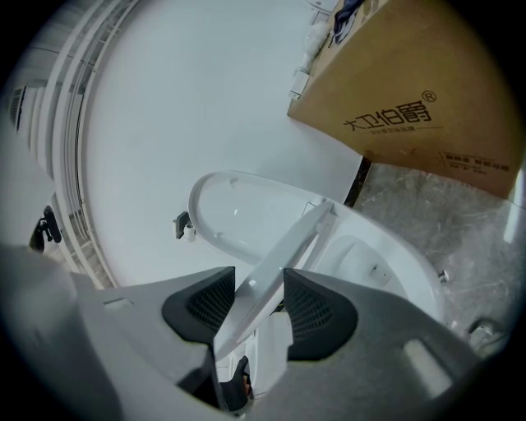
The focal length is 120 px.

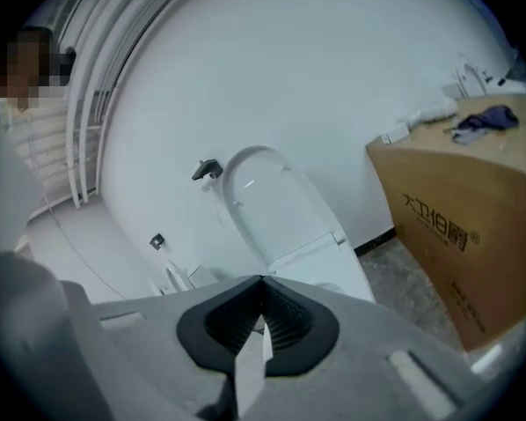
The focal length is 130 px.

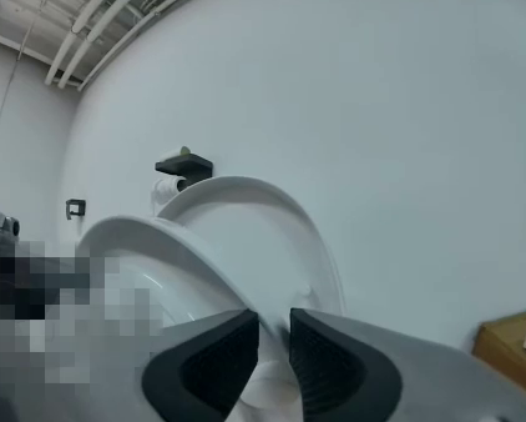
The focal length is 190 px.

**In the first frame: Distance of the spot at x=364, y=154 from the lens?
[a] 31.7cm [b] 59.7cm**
b

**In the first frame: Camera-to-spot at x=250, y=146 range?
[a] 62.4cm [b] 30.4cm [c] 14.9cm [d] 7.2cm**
a

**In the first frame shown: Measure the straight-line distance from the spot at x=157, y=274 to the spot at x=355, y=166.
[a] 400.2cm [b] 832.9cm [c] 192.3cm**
c

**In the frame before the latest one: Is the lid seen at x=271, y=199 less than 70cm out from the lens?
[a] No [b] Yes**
b

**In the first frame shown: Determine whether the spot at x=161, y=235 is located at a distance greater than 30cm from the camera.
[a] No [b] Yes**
b

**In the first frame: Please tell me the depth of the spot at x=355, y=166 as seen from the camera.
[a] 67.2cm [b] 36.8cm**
a

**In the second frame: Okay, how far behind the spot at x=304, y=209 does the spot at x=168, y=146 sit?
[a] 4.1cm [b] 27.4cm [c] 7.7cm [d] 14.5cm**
b

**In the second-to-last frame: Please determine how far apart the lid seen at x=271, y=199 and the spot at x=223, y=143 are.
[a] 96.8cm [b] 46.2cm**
b

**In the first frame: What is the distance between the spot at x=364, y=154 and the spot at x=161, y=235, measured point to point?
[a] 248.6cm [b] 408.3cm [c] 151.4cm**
c

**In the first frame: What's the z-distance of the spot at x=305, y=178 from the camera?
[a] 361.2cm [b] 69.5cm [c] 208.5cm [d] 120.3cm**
b

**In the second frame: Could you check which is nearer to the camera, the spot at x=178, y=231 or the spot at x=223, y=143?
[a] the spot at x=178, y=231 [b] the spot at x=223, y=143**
b

